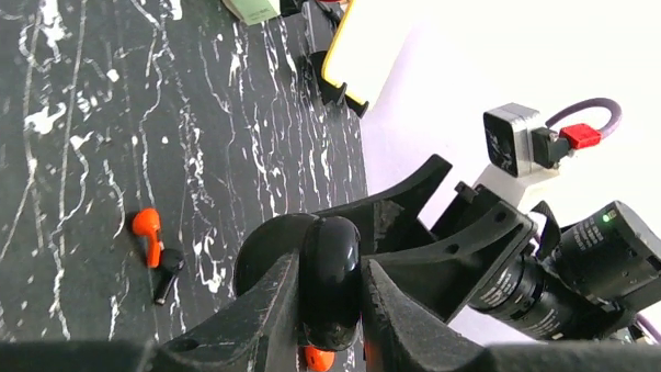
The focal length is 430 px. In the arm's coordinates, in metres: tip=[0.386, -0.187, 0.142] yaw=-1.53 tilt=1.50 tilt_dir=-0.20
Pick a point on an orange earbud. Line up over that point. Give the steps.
Orange earbud: pixel (319, 361)
Where the gripper would land: (47, 291)
Offset right in the picture: about 0.299 m
Offset up in the picture: about 0.006 m (measured in the arm's xy plane; from this camera angle, the point appears below the landing spot)
Picture right, in the arm's axes = (cos(yaw), sin(yaw)) = (cos(-1.53), sin(-1.53)) = (0.041, -0.999)
Picture up, in the arm's axes = (-sin(yaw), cos(yaw)) = (0.999, 0.041)
Move = offset right * picture right + offset up * picture up = 0.299 * (0.041, -0.999) + 0.006 * (0.999, 0.041) = (0.018, -0.298) m
Target = tip + move = (0.386, -0.187) + (0.018, -0.298) = (0.404, -0.485) m
Length of the move = sqrt(0.018^2 + (-0.298)^2) = 0.299 m
Lined up already (within 0.02 m)? 0.299 >= 0.02, so no
